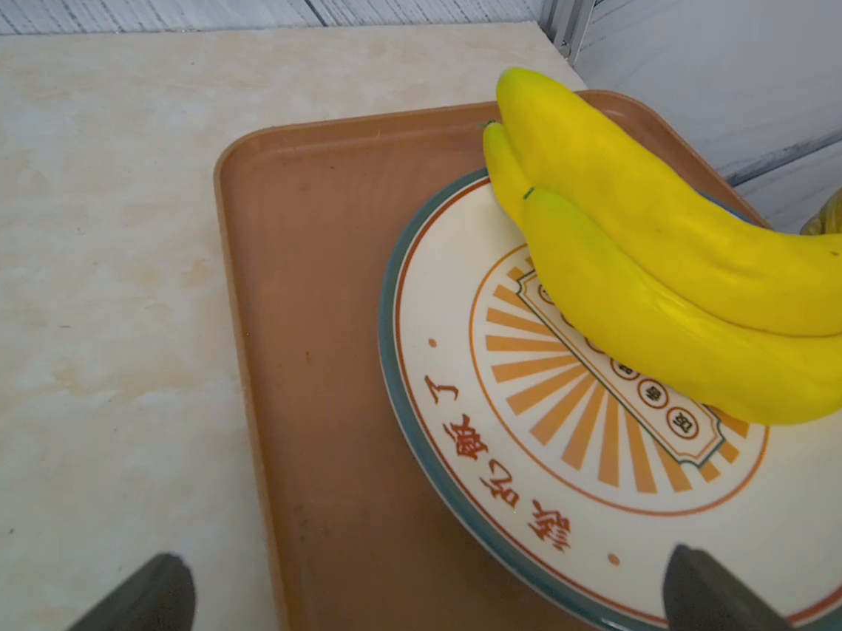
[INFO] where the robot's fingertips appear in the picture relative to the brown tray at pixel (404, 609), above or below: Above.
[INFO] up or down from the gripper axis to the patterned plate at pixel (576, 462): Down.
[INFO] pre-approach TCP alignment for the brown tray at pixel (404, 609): Left: 0.9 cm, down: 6.2 cm.
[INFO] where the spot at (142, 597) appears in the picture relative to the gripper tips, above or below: Below.
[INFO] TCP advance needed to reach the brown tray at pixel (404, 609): 2.6 cm.
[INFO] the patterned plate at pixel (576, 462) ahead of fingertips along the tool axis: 6.1 cm.
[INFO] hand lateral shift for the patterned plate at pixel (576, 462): Right: 4.8 cm.
